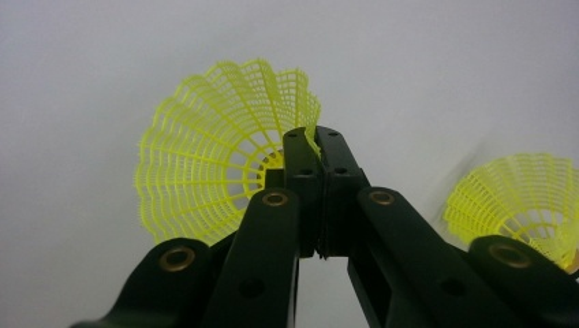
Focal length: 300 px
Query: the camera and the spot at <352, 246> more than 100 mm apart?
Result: no
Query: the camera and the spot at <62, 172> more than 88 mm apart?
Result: yes
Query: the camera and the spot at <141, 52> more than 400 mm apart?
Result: no
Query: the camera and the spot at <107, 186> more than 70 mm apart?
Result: yes
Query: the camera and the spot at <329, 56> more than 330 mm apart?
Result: no
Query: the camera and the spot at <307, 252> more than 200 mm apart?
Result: no
